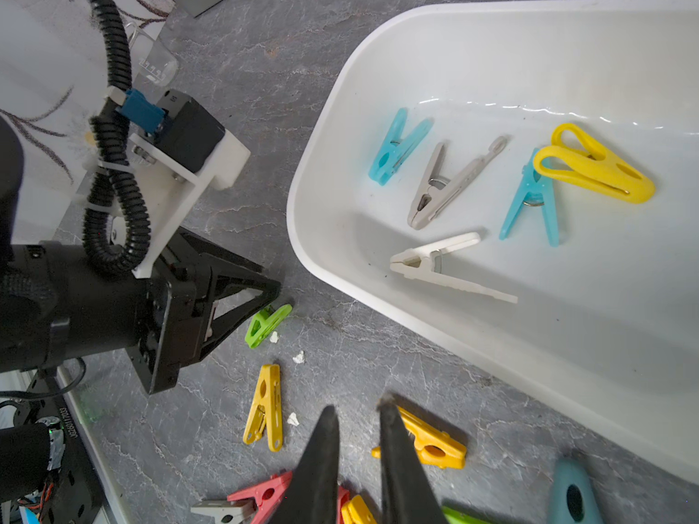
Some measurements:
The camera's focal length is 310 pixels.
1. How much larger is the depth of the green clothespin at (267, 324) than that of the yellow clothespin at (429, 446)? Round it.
about 3 inches
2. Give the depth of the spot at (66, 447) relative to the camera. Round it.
about 13 inches
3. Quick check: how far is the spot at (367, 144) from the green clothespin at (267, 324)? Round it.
about 6 inches
